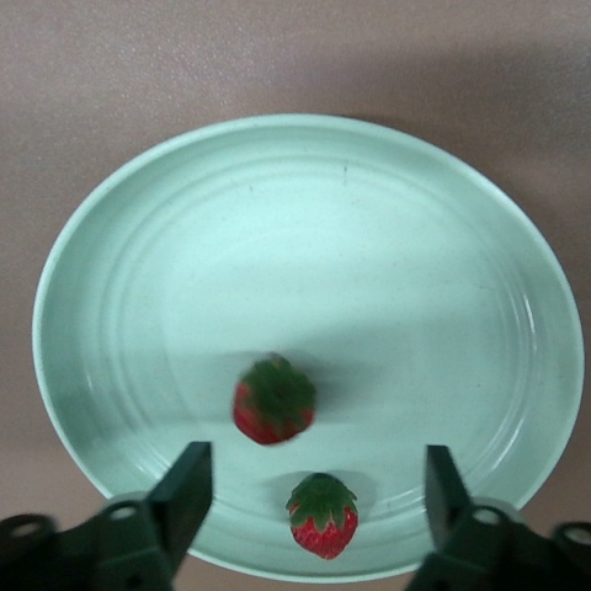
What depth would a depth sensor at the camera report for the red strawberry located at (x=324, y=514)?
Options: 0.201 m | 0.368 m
0.201 m
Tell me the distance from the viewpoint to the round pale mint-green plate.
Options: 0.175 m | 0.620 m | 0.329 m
0.175 m
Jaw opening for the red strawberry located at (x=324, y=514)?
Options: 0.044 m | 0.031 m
0.031 m
